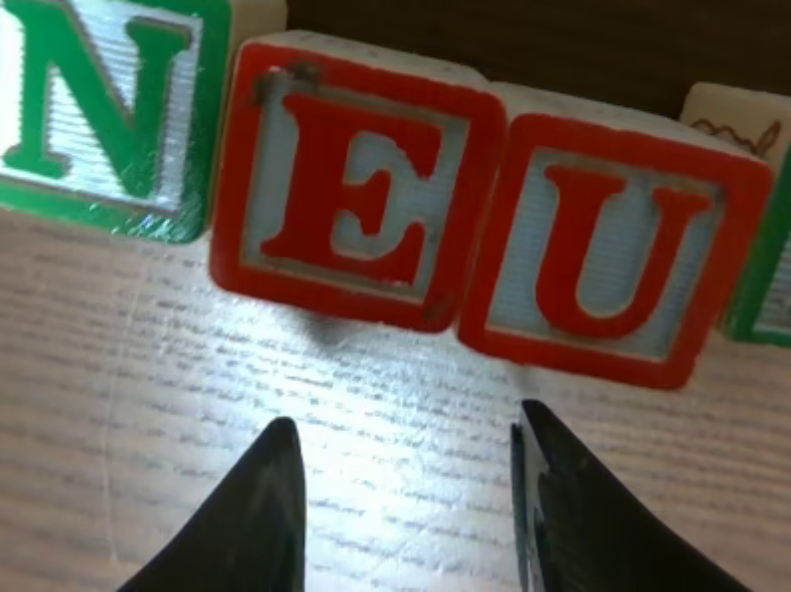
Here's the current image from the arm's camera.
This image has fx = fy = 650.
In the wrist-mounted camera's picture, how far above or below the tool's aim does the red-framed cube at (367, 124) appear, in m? 0.053 up
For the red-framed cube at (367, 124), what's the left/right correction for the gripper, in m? 0.002 to the left
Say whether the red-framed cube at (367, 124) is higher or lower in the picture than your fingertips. higher
